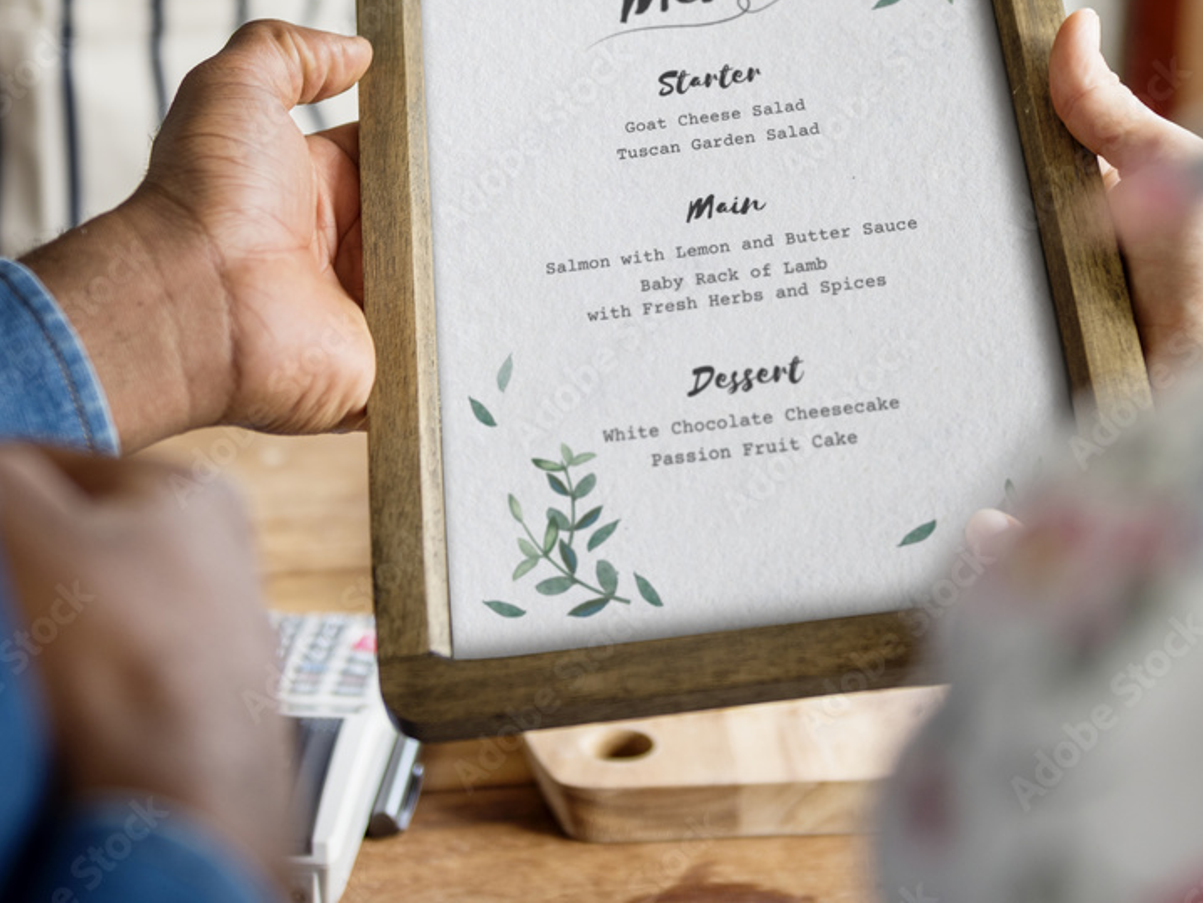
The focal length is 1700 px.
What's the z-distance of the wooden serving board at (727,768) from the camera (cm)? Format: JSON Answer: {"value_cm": 57.3}
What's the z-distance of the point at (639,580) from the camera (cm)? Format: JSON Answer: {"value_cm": 52.3}
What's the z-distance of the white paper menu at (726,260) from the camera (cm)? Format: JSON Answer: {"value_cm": 56.4}
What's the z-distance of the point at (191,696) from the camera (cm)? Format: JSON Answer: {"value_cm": 36.4}
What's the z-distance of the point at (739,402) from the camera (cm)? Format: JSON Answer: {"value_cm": 54.4}
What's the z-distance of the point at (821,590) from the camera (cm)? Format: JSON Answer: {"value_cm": 51.8}
